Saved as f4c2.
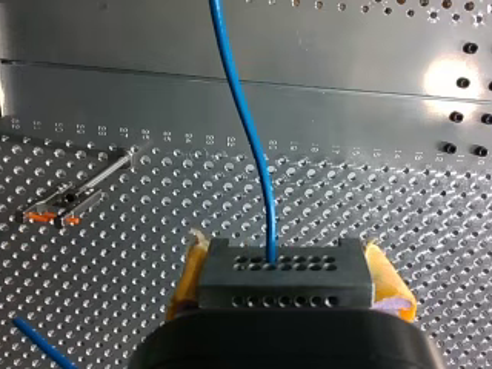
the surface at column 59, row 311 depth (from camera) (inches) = 19.9
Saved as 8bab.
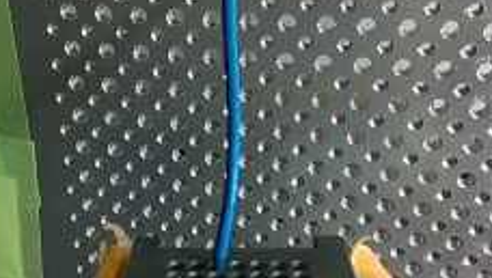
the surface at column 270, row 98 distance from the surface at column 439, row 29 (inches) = 3.6
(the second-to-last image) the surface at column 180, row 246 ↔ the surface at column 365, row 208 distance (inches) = 7.5
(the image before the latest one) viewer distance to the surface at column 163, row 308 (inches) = 19.6
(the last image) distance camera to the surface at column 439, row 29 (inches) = 12.9
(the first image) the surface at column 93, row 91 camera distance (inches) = 17.1
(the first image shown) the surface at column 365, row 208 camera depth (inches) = 17.8
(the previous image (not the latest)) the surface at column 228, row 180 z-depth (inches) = 17.8
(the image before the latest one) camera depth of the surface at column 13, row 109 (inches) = 17.5
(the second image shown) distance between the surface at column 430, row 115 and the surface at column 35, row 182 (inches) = 9.4
